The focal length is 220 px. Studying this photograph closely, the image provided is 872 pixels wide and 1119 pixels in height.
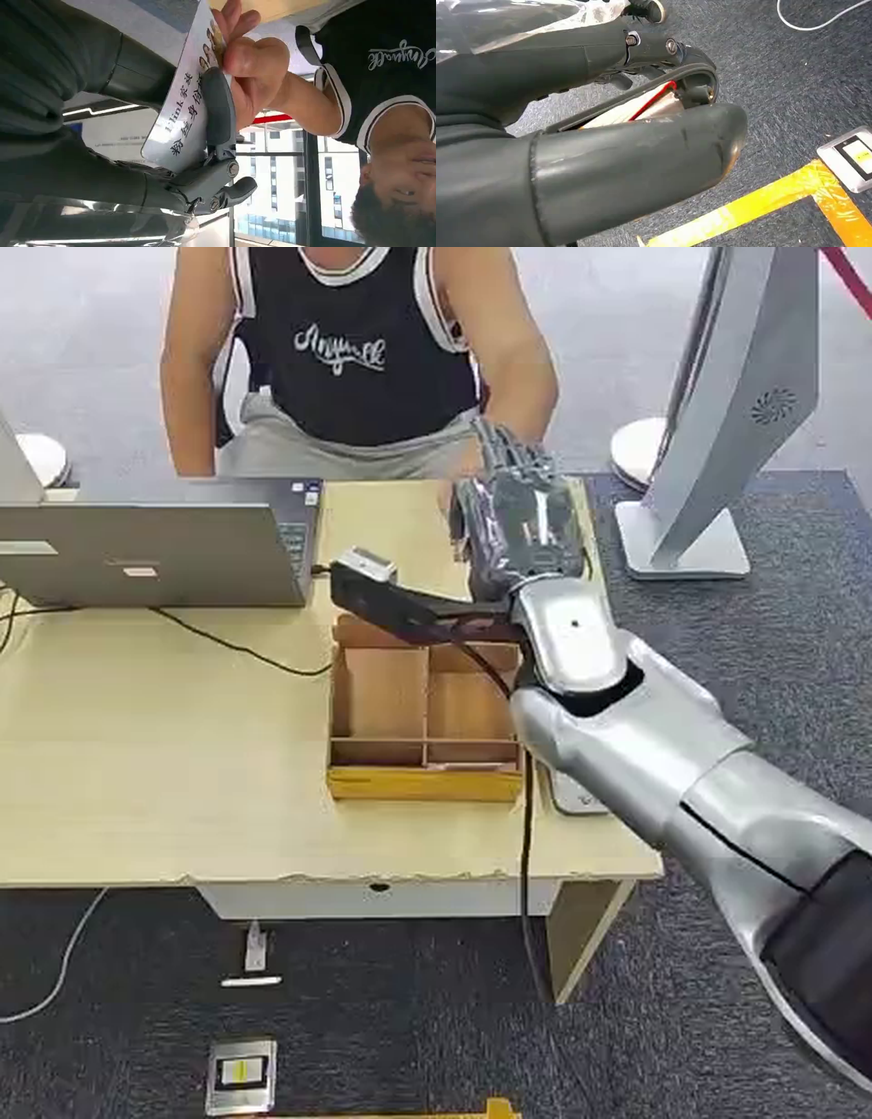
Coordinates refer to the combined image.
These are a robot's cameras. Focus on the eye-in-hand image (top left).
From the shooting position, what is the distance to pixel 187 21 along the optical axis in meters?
1.836

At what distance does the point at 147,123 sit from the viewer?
370.3 centimetres

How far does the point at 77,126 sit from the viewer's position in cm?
488.9
